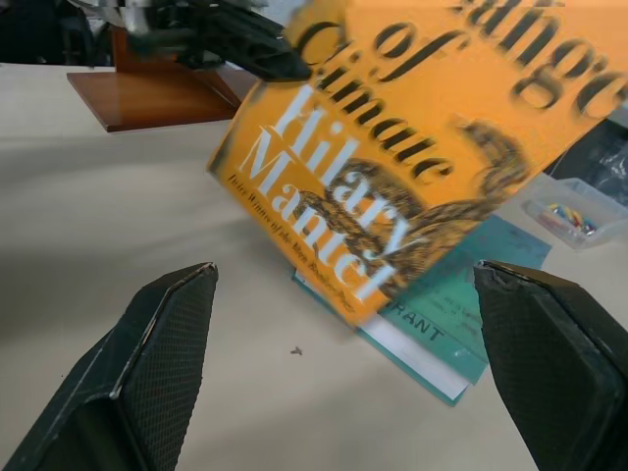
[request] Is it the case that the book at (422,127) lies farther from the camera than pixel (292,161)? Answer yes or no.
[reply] No
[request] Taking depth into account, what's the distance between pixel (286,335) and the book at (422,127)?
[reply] About 0.178 m apart.
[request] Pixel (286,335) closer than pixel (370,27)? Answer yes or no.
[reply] No
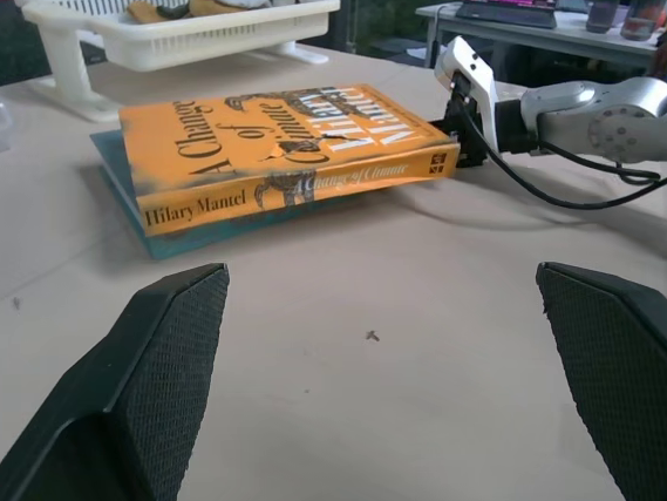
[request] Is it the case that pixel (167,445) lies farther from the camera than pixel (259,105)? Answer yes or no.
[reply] No
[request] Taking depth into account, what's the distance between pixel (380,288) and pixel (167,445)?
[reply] About 0.238 m apart.
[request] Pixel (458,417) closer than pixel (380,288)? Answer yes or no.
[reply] Yes
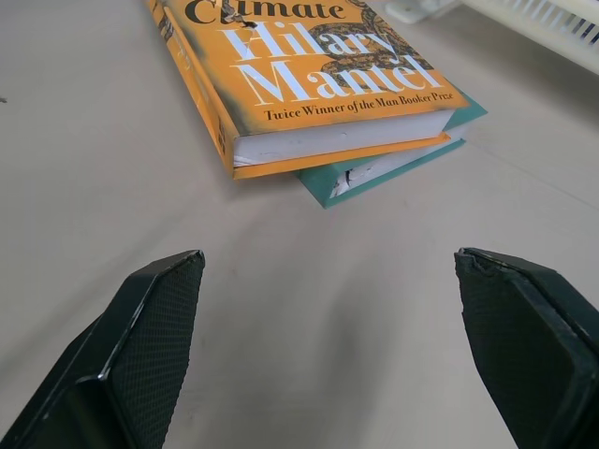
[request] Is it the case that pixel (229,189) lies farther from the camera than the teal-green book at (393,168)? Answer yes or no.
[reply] No
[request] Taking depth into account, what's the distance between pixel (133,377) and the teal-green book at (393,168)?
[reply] About 0.248 m apart.
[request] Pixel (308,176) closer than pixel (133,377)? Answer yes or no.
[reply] No
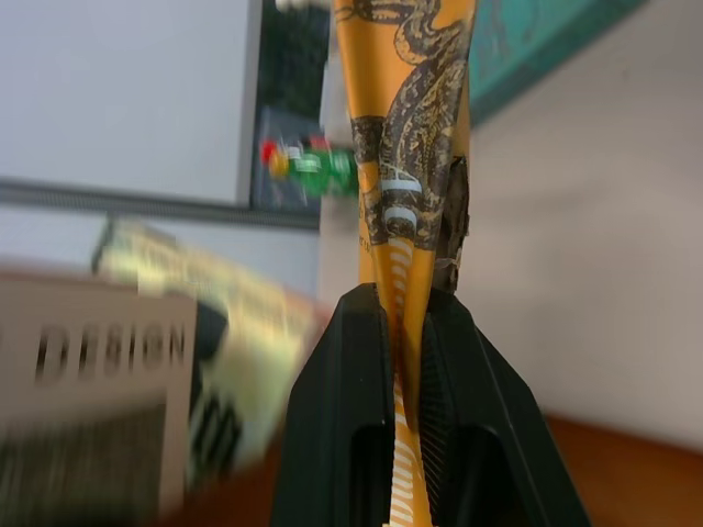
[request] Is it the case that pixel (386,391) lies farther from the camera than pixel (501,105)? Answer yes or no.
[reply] No
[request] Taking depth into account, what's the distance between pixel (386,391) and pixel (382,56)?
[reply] About 0.055 m apart.
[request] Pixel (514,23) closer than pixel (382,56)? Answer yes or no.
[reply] No
